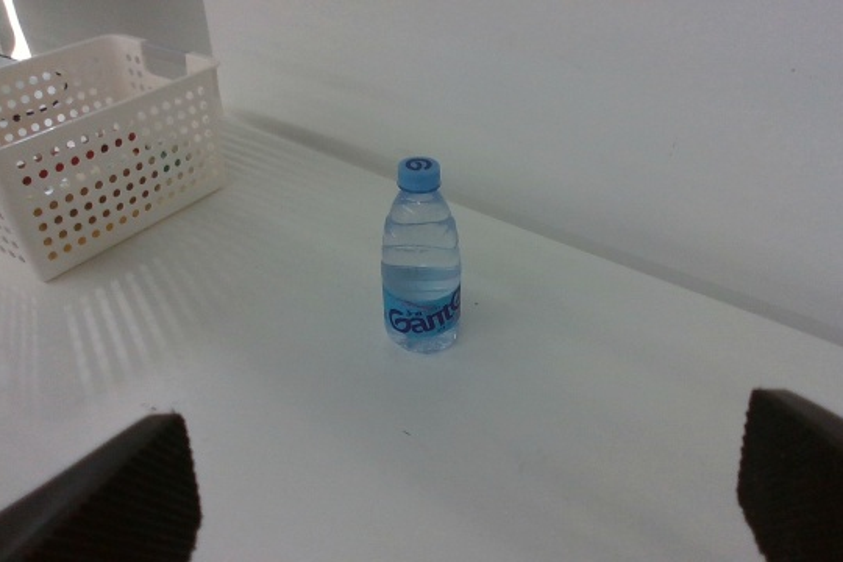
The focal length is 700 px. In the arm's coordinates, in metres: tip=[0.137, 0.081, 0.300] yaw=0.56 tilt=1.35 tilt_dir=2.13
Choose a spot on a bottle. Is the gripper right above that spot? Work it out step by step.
Bottle: at (420, 252)
Where the gripper would land: below the image
Offset right in the image ~ -0.018 m
Offset up in the image ~ 0.390 m
Image right, in the arm's axes = (cos(yaw), sin(yaw)) = (cos(0.56), sin(0.56)) = (0.847, 0.531)
Image up, in the arm's axes = (-sin(yaw), cos(yaw)) = (-0.531, 0.847)
Move = offset right * image right + offset up * image up = -0.018 * (0.847, 0.531) + 0.390 * (-0.531, 0.847) = (-0.222, 0.321) m
Goal = tip + move = (0.137, 0.081) + (-0.222, 0.321) = (-0.085, 0.402) m
Distance to move = sqrt((-0.222)**2 + 0.321**2) = 0.390 m
Lined up (within 0.02 m)? 0.390 >= 0.02, so no
